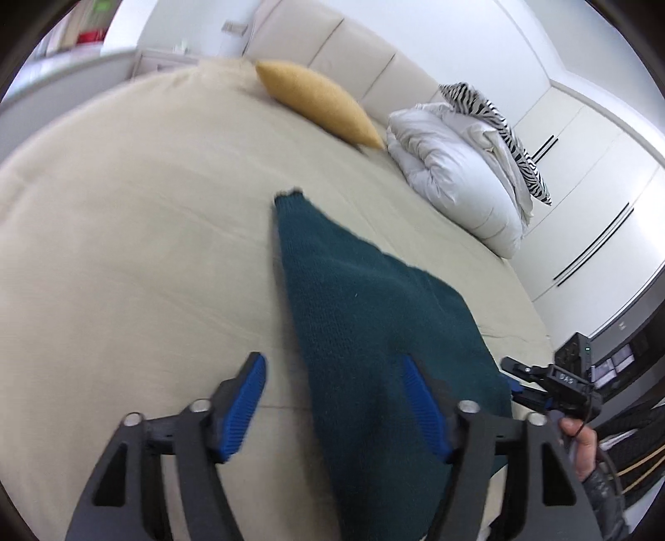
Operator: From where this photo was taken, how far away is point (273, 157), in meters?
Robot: Somewhere near 0.339 meters.
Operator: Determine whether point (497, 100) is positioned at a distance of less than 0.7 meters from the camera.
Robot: Nope.
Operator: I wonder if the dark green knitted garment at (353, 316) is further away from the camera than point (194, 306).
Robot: Yep.
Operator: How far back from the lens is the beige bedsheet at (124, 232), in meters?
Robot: About 0.143 meters.
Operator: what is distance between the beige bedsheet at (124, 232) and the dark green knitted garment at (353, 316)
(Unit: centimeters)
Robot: Straight line: 18.5 centimeters.
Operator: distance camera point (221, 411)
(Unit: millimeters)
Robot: Maybe 71 millimeters.
